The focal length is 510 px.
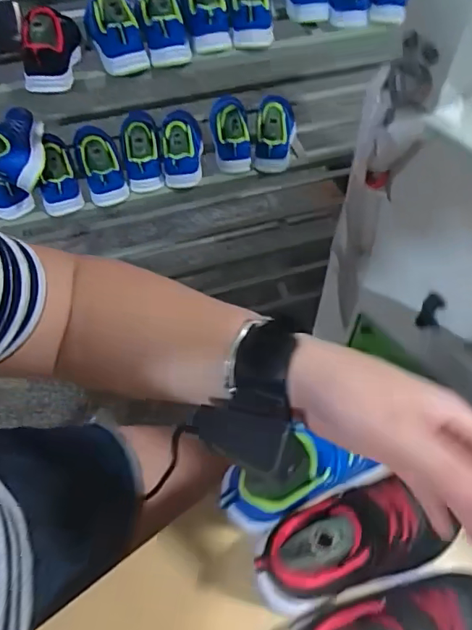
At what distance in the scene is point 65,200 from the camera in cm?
85.7

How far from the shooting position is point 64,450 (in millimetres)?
552

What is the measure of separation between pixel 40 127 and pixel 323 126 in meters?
0.56

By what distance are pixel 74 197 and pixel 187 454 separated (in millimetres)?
469

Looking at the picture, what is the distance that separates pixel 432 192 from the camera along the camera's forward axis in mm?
347

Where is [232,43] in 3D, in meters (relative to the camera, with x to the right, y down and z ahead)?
(-0.005, -0.397, 0.723)

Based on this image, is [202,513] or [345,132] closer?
[202,513]

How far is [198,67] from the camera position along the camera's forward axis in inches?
28.72

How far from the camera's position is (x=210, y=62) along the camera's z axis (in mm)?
730

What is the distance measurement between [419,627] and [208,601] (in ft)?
0.53

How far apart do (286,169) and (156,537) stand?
0.69 metres

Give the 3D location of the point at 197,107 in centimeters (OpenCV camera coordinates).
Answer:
(-8.4, -45.9, 110.5)

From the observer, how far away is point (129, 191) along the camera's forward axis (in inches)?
34.76

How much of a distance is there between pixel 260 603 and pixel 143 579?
0.318 ft

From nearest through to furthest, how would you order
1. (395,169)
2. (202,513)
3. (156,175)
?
(395,169) → (202,513) → (156,175)

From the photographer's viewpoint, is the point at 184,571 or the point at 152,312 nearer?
the point at 152,312

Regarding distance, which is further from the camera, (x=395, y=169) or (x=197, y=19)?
(x=197, y=19)

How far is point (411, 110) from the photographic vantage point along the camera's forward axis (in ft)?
1.05

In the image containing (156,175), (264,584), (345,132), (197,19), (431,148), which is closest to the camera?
(431,148)

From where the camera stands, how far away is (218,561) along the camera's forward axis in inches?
17.54

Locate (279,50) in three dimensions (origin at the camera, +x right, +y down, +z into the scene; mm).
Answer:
(64, -392, 734)

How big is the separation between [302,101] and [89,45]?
1.553 ft

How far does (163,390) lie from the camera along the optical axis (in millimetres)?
359
